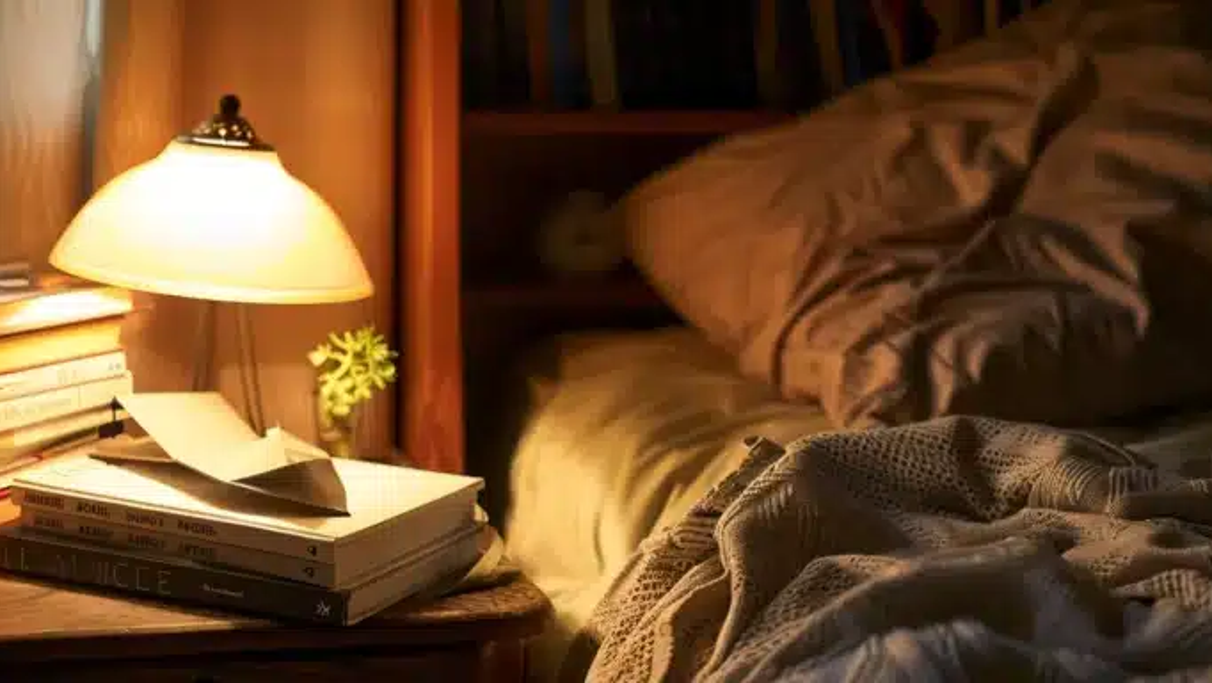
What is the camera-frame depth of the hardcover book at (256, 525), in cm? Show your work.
Edges: (20, 513), (472, 519)
True span parallel to the image plane ~ 30.8 cm
Span in pixels = sqrt((472 - 20)**2 + (519 - 513)**2) = 452 px
Focal length ~ 1840 px
Distance = focal length * true span / span in pixels = 1840 * 30.8 / 452 = 125.4 cm
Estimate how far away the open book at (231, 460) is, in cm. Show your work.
Edges: (116, 399), (346, 498)
True span parallel to the image plane ~ 17.8 cm
Span in pixels = sqrt((346 - 116)**2 + (498 - 399)**2) = 250 px
Distance = focal length * true span / span in pixels = 1840 * 17.8 / 250 = 131.0 cm
